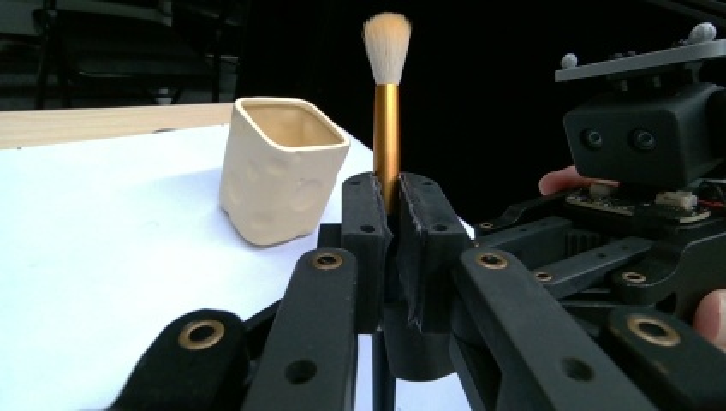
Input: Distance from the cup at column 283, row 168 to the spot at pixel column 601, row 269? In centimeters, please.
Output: 22.1 cm
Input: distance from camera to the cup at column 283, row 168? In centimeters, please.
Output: 28.1 cm
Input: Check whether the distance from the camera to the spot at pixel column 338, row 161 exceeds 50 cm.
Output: no
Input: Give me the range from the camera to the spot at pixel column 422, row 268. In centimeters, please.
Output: 8.0 cm
